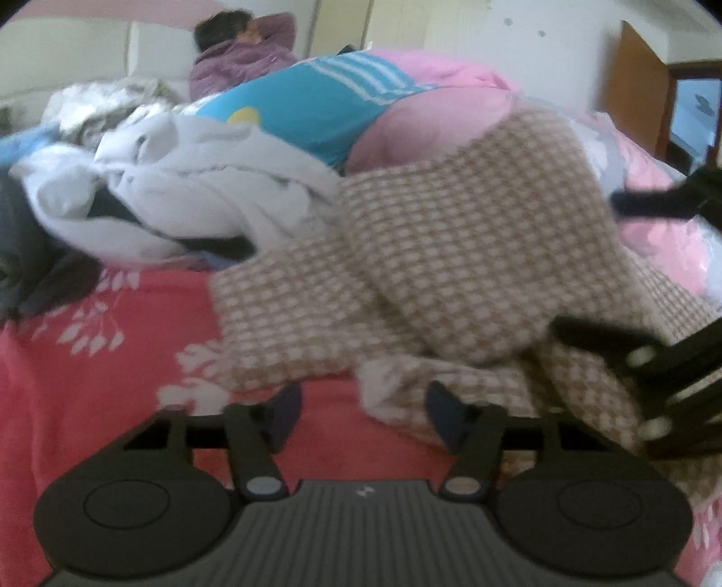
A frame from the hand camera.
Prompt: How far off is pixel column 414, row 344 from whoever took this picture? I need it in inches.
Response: 8.4

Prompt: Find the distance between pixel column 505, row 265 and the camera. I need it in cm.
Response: 21.1

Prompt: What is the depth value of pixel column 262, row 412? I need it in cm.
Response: 10.2

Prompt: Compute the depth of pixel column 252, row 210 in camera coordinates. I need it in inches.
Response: 10.6

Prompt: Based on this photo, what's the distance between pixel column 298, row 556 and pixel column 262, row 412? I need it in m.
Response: 0.063

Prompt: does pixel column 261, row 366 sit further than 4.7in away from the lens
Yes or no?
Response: yes

